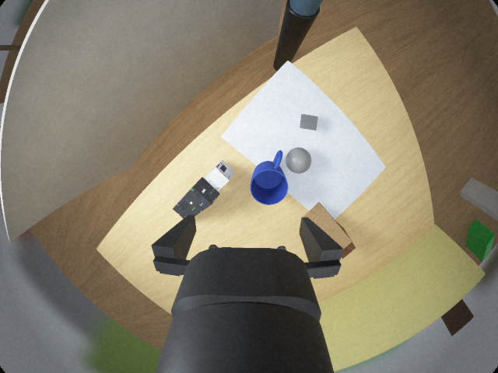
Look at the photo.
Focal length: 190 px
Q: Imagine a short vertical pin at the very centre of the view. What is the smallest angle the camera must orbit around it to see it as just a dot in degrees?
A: approx. 22 degrees
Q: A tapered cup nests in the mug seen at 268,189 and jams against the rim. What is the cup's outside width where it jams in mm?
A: approx. 84 mm
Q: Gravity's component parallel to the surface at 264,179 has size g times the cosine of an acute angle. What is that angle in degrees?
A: approx. 90 degrees
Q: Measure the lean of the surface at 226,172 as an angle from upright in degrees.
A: approx. 1 degree
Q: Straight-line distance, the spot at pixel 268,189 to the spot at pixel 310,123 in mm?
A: approx. 211 mm
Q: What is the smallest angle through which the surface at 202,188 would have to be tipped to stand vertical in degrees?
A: approx. 30 degrees
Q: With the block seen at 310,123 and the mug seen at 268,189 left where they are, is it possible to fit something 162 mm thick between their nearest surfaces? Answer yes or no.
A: no
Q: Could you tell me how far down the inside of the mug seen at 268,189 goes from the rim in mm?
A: approx. 92 mm
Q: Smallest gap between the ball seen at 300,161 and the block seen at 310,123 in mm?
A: approx. 48 mm
